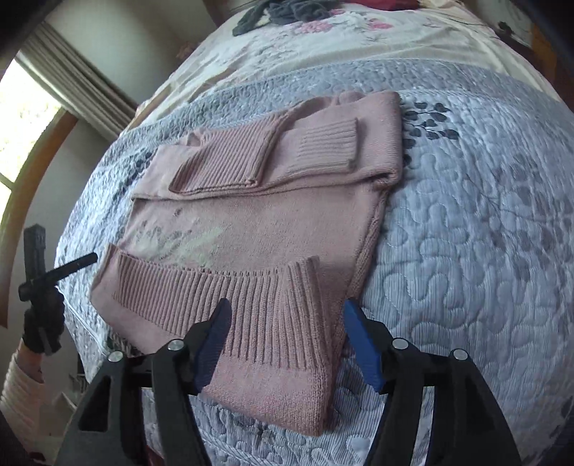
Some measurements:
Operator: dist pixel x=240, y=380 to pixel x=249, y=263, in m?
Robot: 0.113 m
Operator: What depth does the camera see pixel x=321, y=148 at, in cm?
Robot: 23.4 cm
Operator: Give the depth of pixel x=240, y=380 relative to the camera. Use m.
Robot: 0.158 m
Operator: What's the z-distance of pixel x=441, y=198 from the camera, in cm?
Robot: 15.9 cm
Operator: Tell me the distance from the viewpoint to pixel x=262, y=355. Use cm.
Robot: 16.0 cm
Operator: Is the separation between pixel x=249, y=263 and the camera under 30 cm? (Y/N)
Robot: Y
